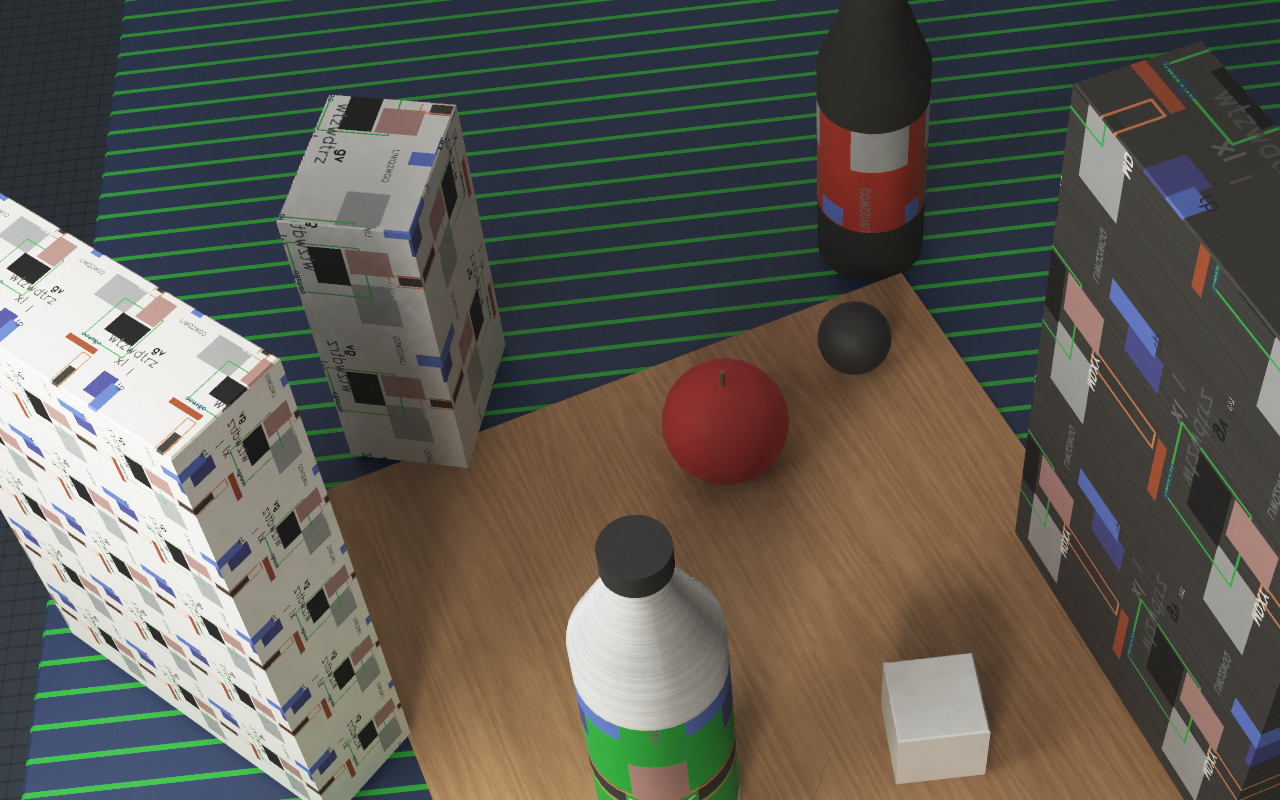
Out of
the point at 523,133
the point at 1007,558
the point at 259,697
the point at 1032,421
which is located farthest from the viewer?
the point at 523,133

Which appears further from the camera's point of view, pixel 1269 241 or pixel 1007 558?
pixel 1007 558

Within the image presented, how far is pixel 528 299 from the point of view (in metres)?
1.114

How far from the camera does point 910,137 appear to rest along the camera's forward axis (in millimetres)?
1023

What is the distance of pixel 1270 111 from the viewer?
1.162m

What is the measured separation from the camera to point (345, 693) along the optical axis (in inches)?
34.34

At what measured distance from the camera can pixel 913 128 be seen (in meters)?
1.019

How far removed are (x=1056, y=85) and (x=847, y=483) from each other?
1.077 feet

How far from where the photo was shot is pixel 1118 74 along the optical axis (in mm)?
749

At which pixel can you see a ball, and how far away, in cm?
(854, 337), 102.9 cm

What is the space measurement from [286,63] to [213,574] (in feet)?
1.898

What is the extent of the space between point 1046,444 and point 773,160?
33.0cm

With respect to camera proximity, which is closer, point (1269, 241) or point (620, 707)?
point (1269, 241)

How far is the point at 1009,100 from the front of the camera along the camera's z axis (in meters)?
1.185

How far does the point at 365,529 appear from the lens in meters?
1.020

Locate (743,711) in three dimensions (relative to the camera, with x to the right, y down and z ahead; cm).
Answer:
(5.0, 15.0, 93.6)

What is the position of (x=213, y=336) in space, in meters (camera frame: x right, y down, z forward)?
(-0.160, -0.024, 0.728)

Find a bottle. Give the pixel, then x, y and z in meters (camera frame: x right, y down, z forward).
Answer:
(652, 673), at (0.005, 0.108, 0.769)

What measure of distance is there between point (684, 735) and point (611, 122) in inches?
19.92
